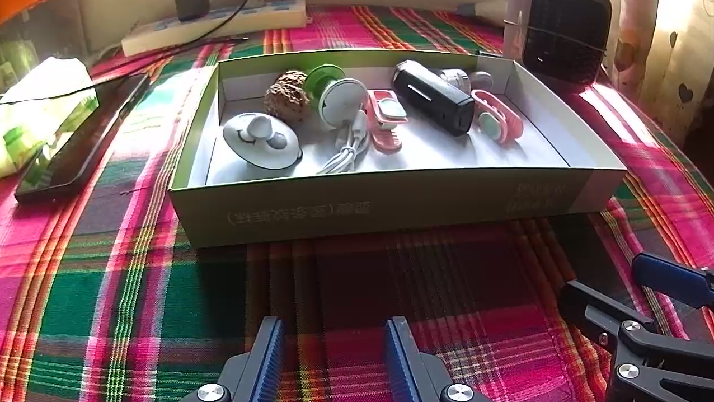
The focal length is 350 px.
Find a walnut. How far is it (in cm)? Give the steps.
Pixel: (287, 100)
Endpoints: (263, 98), (308, 98)
Size in pixels = 308 - 263 = 45 px
Physical size ≈ 2.7 cm
Distance from the camera = focal length * physical size / size in pixels = 350 * 2.7 / 45 = 21.0 cm
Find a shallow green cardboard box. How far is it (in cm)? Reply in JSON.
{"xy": [390, 206], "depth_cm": 14.4}
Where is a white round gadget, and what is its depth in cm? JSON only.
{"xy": [262, 139], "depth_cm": 17.3}
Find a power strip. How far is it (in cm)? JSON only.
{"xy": [275, 18], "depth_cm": 36.2}
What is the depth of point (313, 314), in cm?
13.4
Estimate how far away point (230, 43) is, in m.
0.344
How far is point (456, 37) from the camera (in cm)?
37.8
